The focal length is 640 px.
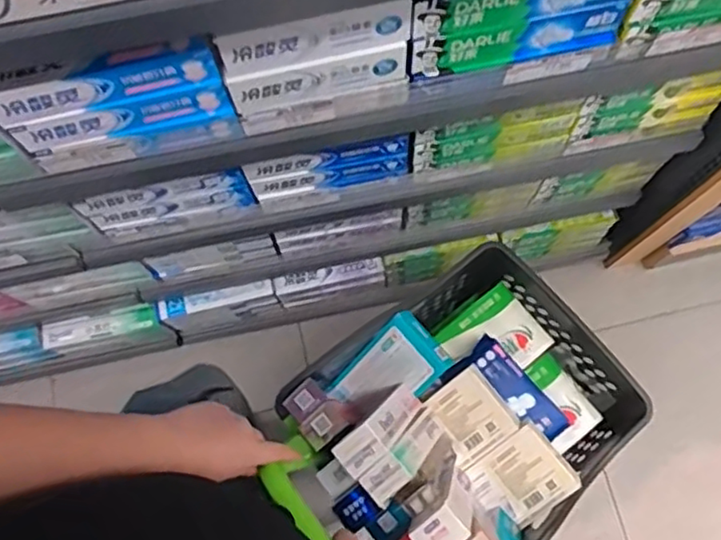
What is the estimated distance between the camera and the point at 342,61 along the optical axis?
66.1 cm

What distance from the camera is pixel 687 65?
2.612ft

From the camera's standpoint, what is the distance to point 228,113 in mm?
704

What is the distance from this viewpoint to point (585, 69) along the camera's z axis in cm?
75.4

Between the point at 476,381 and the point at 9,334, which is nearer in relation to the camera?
the point at 476,381

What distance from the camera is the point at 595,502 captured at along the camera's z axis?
144.3 centimetres

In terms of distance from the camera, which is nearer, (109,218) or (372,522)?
(372,522)

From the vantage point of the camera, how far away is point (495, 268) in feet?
3.541

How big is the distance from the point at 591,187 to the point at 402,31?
0.639 m

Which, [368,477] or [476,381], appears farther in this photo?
[476,381]

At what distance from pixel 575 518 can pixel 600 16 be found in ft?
3.785

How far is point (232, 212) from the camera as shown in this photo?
3.090ft

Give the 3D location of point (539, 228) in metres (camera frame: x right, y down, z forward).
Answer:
(0.350, -0.081, 1.258)

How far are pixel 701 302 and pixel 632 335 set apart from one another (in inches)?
7.00

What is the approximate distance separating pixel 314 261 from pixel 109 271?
0.363 m

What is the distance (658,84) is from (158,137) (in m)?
0.632

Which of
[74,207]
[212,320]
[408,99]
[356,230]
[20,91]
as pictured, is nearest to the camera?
[20,91]

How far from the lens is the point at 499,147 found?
3.039 ft

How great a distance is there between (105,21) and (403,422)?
572mm

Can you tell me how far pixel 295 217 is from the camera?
3.238ft

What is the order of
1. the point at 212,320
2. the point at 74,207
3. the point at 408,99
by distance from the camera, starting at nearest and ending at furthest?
the point at 408,99
the point at 74,207
the point at 212,320

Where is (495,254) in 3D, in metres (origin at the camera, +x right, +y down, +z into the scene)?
(0.223, -0.026, 1.059)

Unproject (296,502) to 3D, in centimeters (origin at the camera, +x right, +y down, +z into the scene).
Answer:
(-6.6, 23.7, 65.5)
